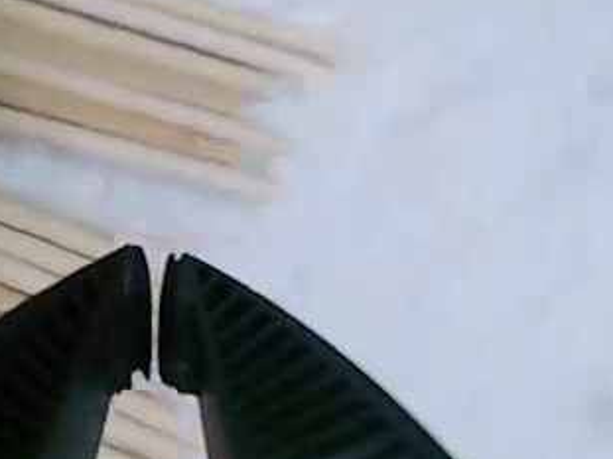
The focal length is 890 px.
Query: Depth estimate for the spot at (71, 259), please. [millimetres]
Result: roughly 200 mm
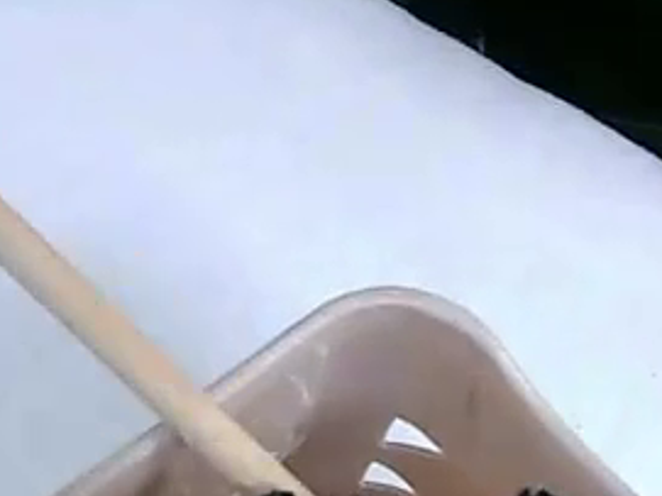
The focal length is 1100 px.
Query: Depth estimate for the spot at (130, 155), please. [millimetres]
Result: roughly 344 mm
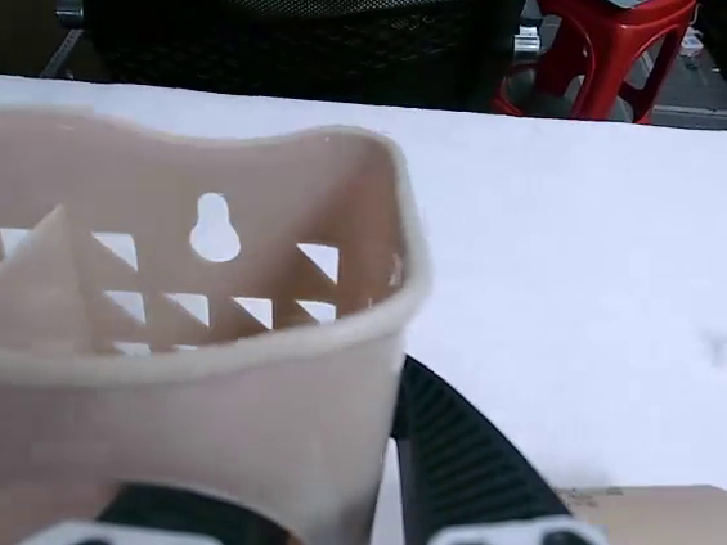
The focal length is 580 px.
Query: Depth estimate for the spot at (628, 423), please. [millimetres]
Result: roughly 247 mm
